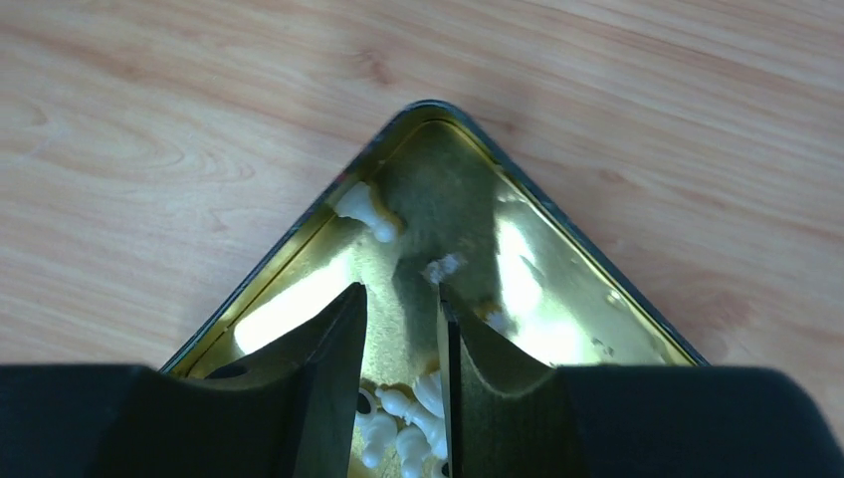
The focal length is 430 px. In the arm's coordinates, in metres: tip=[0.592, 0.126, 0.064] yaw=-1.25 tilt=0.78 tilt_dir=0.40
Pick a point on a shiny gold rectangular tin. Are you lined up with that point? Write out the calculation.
Shiny gold rectangular tin: pixel (568, 330)
Going straight down, the gripper lands at: (408, 278)
Error right in the image ≈ 0.065 m
Error up in the image ≈ -0.020 m
Image right, in the arm's axes = (cos(yaw), sin(yaw)) = (cos(-1.25), sin(-1.25)) = (0.315, -0.949)
Image up, in the arm's axes = (-sin(yaw), cos(yaw)) = (0.949, 0.315)
Move = error right · image right + error up · image up = 0.065 · (0.315, -0.949) + (-0.020) · (0.949, 0.315) = (0.001, -0.068) m
Goal = tip + move = (0.592, 0.126) + (0.001, -0.068) = (0.593, 0.058) m
Length of the move = √(0.001² + (-0.068)²) = 0.068 m
Lined up (within 0.02 m)? 0.068 ≥ 0.02, so no
